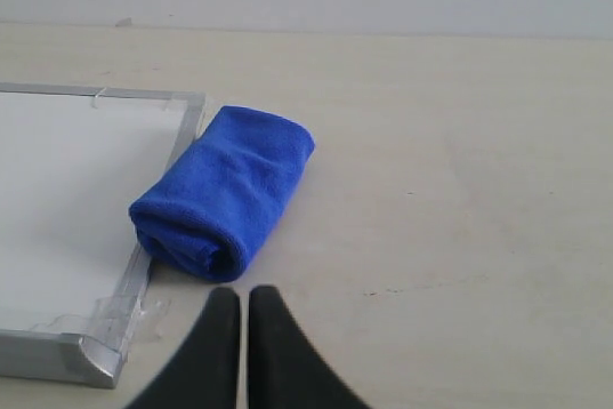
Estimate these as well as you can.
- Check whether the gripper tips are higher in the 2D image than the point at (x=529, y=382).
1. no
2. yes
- 2.
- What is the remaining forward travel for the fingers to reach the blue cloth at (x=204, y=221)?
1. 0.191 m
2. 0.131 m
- 1.
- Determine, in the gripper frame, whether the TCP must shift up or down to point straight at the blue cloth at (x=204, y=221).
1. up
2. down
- 2.
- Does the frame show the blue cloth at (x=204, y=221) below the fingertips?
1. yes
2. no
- 2.
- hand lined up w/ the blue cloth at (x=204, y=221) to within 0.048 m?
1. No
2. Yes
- 1.
